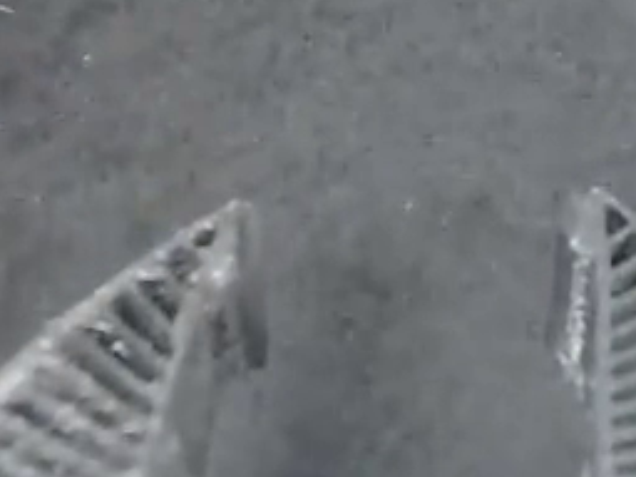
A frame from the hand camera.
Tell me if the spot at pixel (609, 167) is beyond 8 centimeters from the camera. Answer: yes
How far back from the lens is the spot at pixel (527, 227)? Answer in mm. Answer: 159 millimeters
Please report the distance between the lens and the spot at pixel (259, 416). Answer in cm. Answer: 14.7 centimeters
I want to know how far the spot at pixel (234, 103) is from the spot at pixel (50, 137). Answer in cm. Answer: 2.5 centimeters
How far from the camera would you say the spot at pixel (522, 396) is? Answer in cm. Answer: 15.3 centimeters
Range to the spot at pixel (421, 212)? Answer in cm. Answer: 15.7 centimeters
